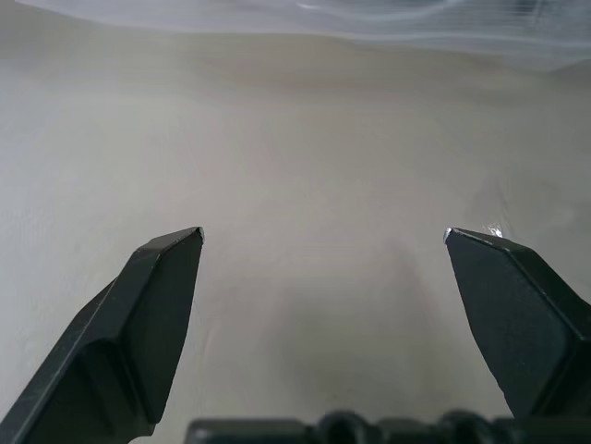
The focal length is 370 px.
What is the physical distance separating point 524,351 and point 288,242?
3.14 inches

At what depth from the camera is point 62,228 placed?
0.135 metres

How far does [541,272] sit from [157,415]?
0.263ft

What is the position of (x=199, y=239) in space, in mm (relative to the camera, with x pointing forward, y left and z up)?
(99, 26, -4)

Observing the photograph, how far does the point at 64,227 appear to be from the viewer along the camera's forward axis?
136 millimetres

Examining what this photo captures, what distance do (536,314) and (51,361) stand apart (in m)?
0.085

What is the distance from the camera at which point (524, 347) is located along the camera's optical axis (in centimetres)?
6.9

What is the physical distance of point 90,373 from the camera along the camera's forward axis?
58mm

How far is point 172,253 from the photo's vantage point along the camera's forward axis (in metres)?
0.078

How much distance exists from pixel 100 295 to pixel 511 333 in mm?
81

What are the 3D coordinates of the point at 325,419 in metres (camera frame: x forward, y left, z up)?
(0.058, -0.005, -0.032)

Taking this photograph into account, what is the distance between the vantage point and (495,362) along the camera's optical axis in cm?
7.7

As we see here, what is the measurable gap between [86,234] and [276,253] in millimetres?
73

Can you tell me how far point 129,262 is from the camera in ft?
0.237

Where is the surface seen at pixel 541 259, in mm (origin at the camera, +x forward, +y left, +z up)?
(74, -51, -7)

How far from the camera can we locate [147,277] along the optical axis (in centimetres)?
6.8

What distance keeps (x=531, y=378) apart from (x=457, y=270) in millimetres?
34

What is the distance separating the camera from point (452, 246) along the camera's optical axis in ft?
0.328
